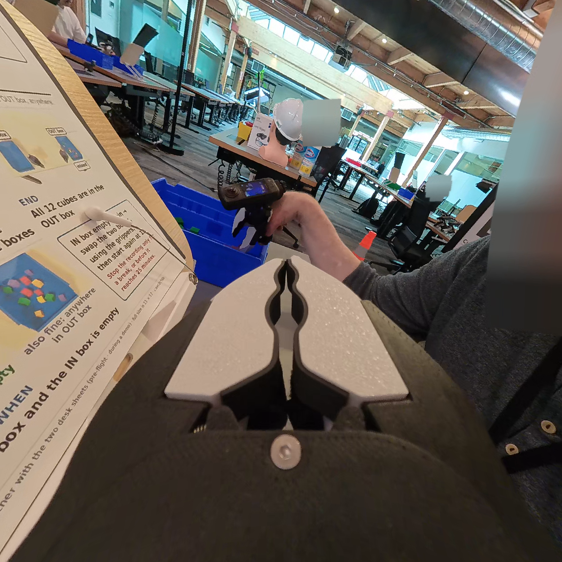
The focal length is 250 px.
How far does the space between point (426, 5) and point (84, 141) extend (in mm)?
4642

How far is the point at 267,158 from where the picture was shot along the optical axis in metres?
1.651

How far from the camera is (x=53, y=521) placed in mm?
44

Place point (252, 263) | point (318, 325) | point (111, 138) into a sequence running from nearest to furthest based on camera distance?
point (318, 325) → point (111, 138) → point (252, 263)

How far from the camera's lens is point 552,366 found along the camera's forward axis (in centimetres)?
26.5

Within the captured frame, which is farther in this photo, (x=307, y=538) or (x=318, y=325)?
(x=318, y=325)

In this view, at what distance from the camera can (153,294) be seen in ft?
0.664

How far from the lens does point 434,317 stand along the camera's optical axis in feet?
1.350

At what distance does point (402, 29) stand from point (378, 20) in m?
0.344

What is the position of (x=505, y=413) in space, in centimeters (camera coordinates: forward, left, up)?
(29.0, -26.6, -15.7)

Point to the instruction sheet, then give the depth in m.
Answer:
[53,240], 0.147 m

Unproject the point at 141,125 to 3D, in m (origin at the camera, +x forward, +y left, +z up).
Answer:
(3.639, 1.999, 2.236)

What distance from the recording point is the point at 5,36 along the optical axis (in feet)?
0.526

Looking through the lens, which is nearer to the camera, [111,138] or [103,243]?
[103,243]

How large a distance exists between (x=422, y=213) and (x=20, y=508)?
2899 millimetres

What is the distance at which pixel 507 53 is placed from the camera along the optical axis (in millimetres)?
2937

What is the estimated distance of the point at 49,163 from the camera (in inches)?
6.34

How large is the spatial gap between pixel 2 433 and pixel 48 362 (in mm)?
31
